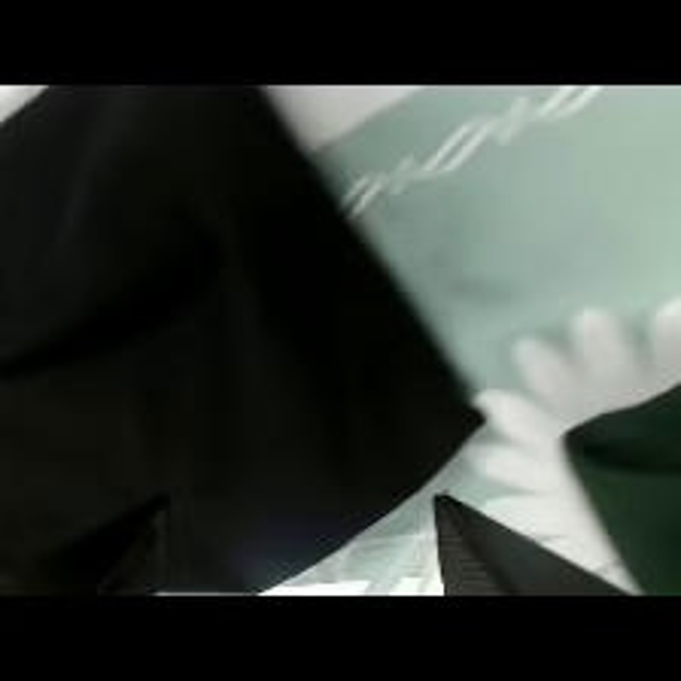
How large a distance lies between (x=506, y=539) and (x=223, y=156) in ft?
0.50

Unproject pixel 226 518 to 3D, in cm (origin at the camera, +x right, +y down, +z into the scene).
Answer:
(-2.9, 5.8, 28.8)

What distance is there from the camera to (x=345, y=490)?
260mm

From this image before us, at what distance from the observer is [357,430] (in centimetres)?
25.0

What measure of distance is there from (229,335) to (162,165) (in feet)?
0.21

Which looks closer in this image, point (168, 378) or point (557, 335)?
point (557, 335)

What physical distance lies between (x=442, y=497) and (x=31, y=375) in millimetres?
194

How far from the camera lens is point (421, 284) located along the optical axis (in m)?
0.22

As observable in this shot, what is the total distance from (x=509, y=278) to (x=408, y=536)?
0.357 ft

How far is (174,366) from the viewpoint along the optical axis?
0.901 ft

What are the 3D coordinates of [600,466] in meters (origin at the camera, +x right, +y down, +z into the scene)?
(0.088, 0.025, 0.200)

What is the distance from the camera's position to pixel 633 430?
19.7cm

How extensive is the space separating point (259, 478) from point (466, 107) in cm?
15.3

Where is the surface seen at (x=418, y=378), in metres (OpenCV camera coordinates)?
(0.041, 0.000, 0.231)

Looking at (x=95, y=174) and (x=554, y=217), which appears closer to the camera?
(x=554, y=217)

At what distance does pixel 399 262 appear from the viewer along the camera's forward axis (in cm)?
21.8

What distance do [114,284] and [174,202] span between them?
45 millimetres

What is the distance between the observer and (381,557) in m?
0.27

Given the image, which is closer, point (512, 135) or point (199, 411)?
point (512, 135)

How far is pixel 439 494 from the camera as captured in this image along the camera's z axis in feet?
0.80

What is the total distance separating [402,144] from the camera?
204 millimetres
